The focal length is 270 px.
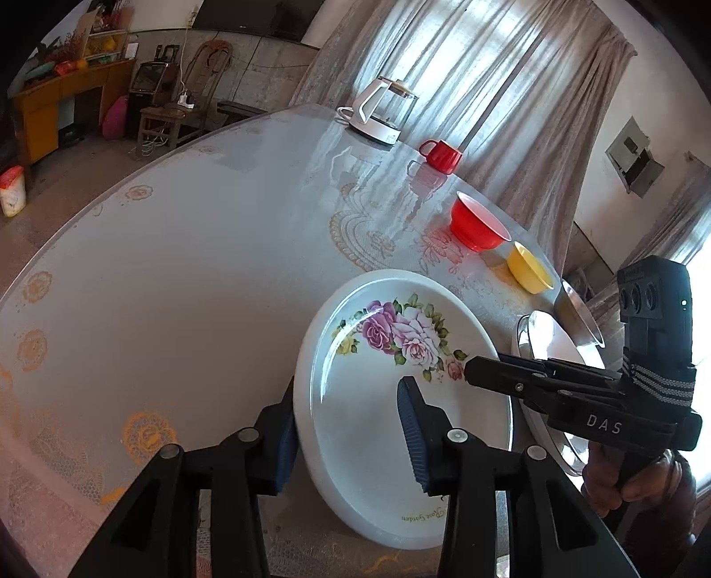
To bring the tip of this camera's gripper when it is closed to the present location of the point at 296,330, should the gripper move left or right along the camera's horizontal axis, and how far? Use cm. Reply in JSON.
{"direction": "left", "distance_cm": 3.4}

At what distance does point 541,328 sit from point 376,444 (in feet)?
0.832

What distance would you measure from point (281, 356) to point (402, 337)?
0.081 meters

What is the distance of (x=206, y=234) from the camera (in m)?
0.176

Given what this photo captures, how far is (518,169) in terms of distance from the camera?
1.451m

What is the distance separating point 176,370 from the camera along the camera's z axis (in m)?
0.114

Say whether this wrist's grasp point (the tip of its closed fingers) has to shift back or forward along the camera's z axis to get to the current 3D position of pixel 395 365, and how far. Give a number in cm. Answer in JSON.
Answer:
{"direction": "forward", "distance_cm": 3.9}

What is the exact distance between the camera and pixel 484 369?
157 millimetres

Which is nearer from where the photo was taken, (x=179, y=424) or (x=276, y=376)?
(x=179, y=424)

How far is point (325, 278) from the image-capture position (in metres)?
0.203

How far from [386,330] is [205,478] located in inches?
5.47

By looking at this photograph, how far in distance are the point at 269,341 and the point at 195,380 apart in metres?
0.049

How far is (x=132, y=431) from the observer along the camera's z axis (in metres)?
0.085

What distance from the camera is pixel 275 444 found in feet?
0.249

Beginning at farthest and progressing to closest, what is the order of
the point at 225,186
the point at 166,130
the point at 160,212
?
the point at 166,130
the point at 225,186
the point at 160,212

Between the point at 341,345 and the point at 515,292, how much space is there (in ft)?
1.186

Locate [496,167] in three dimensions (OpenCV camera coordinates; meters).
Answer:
(0.990, -0.988, 1.507)

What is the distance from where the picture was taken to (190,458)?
0.211ft

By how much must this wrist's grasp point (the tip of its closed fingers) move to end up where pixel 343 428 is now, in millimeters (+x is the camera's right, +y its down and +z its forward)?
(-4, 26, 1)

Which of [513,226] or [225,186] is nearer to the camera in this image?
[225,186]

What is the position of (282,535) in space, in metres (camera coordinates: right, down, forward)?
(-0.032, 0.101, 0.089)

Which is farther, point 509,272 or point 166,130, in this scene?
point 166,130

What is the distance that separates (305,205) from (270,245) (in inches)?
3.17

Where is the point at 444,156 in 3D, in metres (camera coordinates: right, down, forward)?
(0.264, -0.445, 0.668)

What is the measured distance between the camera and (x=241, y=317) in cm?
15.1

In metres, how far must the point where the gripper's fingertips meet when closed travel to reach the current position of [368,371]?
0.028

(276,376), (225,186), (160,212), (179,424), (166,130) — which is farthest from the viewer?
(166,130)
